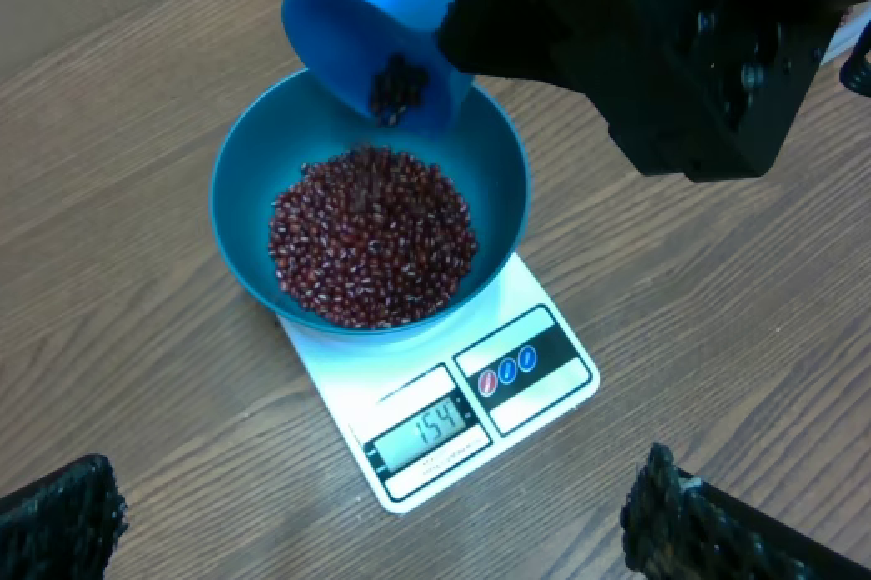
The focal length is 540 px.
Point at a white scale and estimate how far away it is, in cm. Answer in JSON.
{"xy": [442, 392], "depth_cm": 32.4}
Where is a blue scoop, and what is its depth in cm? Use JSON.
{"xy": [345, 29], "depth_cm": 23.1}
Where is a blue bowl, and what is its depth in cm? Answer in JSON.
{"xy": [298, 127], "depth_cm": 32.6}
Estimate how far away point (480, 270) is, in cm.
31.3
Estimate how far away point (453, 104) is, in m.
0.222
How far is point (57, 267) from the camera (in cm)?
39.0
